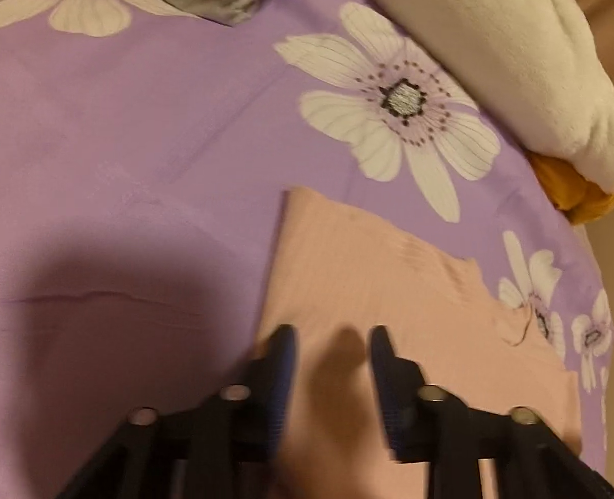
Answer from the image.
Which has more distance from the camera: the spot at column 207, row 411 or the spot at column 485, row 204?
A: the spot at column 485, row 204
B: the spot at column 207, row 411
A
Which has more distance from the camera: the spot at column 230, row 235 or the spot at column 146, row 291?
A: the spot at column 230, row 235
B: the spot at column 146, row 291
A
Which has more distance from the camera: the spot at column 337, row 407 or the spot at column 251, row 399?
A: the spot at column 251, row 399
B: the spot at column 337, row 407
B
